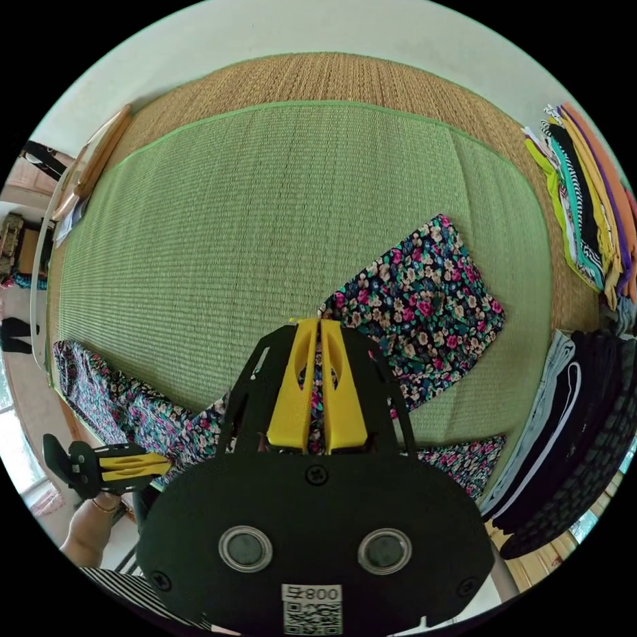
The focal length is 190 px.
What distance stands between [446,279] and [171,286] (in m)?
0.31

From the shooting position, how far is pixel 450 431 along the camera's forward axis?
7.18 inches

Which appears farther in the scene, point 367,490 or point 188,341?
point 188,341

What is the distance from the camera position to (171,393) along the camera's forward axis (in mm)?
201

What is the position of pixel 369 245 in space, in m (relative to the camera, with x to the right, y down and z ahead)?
(0.049, -0.070, 0.177)

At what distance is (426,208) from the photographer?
0.17 m

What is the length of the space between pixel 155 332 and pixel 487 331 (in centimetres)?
40.2

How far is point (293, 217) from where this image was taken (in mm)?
178

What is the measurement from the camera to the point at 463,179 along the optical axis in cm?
16.5

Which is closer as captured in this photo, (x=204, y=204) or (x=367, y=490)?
(x=367, y=490)

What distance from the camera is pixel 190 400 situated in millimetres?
199

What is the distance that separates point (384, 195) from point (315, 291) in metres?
0.13

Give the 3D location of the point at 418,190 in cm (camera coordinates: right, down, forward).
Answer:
(10.9, -14.2, 17.1)

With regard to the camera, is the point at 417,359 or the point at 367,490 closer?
the point at 367,490

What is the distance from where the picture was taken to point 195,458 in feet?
0.56

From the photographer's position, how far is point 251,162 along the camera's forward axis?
0.18 metres

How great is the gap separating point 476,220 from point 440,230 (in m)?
0.06

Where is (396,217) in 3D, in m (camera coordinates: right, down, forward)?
(0.079, -0.103, 0.174)

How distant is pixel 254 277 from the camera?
18.5 centimetres

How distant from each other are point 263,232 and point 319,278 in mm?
74

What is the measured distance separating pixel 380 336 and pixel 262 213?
0.563 ft
